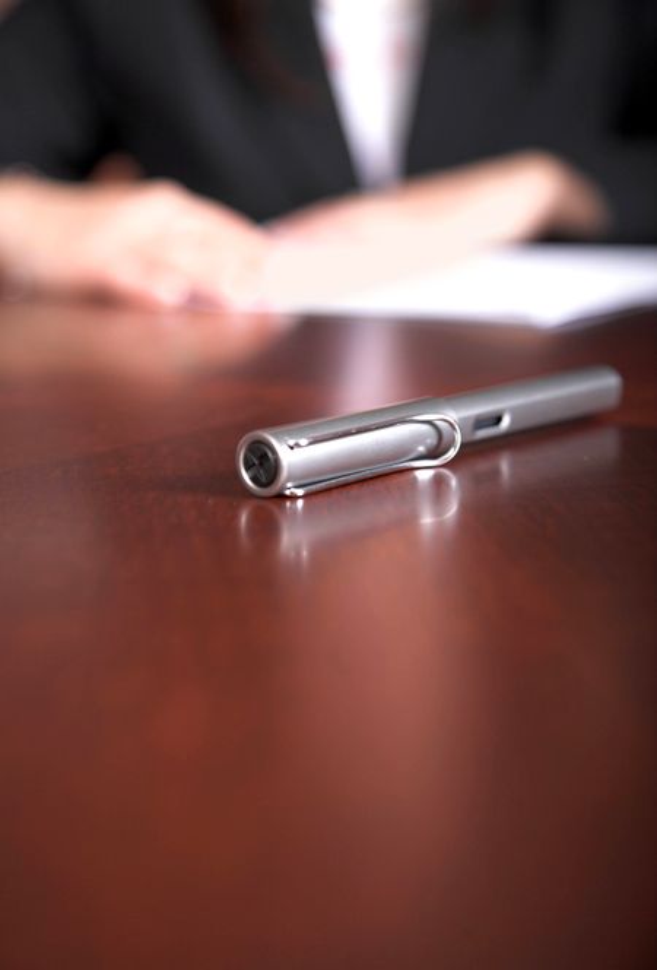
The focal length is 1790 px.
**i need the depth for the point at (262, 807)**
Around 10.2 in.

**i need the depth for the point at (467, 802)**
Around 10.2 in.

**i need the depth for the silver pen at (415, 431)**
Around 15.1 in.

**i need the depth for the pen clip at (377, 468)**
Around 15.0 in.

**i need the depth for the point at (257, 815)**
Around 10.1 in.

